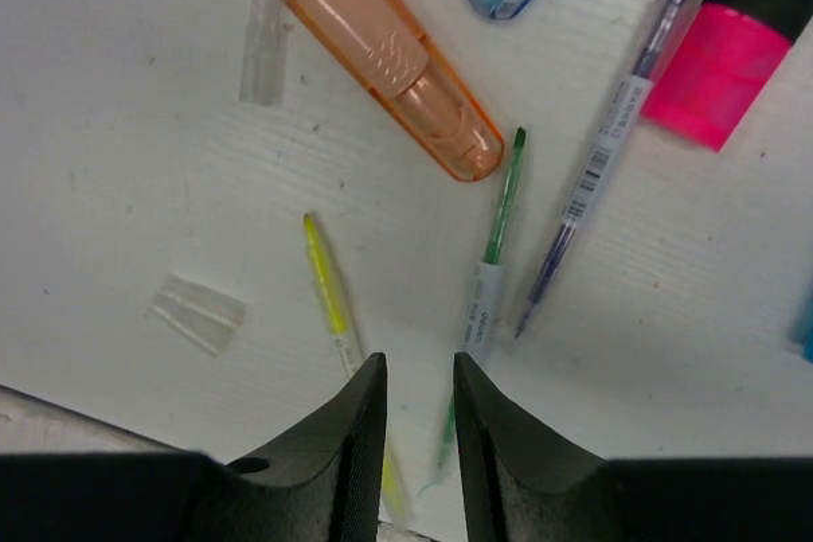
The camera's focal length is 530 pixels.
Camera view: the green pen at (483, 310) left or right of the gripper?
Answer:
Right.
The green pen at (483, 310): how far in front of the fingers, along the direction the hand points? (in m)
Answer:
0.03 metres.
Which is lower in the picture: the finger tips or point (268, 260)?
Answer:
The finger tips.
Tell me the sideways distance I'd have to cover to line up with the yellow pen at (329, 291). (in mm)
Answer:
Left by 34 millimetres.
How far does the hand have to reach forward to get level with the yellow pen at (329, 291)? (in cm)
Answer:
4 centimetres.
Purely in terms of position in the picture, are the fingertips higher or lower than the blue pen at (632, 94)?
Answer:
Lower.
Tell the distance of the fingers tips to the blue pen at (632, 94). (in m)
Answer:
0.10 metres.
